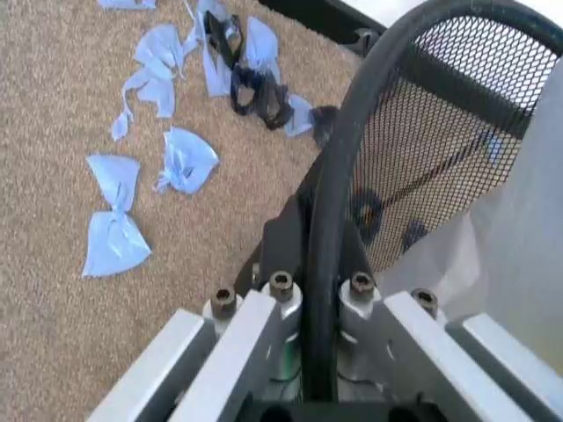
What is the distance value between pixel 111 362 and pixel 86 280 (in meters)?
0.07

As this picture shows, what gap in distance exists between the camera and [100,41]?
0.32 m

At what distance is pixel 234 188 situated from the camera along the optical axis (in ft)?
1.15

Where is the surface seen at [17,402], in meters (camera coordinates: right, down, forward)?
(-0.230, 0.125, 0.247)

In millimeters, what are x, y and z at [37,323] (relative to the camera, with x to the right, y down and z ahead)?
(-223, 78, 259)

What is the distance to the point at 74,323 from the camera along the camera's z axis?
0.885 feet

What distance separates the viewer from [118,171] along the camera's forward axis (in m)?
0.30

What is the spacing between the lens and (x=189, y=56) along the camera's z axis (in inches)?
13.78

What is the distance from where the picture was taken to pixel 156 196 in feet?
1.03

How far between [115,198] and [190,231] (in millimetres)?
80

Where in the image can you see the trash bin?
(422, 150)

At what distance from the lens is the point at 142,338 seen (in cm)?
29.0

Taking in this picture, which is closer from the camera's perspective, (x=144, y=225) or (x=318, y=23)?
(x=144, y=225)

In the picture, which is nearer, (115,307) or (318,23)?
(115,307)

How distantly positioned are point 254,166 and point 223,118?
6.0 centimetres

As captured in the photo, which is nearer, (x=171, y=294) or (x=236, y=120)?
(x=171, y=294)

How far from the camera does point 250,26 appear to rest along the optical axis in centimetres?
37.8
